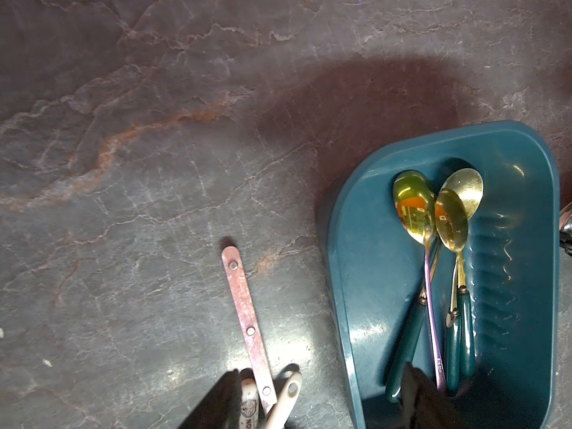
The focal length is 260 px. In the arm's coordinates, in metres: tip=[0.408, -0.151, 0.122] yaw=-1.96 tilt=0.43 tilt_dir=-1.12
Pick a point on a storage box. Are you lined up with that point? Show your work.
Storage box: at (520, 285)
Going straight down, the gripper lands at: (279, 283)
Gap right in the picture ≈ 0.190 m
Gap up in the picture ≈ -0.007 m
Picture right, in the arm's axes = (cos(yaw), sin(yaw)) = (cos(-1.96), sin(-1.96)) = (-0.379, -0.925)
Picture up, in the arm's axes = (-sin(yaw), cos(yaw)) = (0.925, -0.379)
Move = gap right × picture right + gap up × picture up = 0.190 × (-0.379, -0.925) + (-0.007) × (0.925, -0.379) = (-0.078, -0.173) m
New position = tip + move = (0.408, -0.151) + (-0.078, -0.173) = (0.330, -0.324) m
Distance to move = √((-0.078)² + (-0.173)²) = 0.190 m
Lined up (within 0.02 m)? 0.190 ≥ 0.02, so no
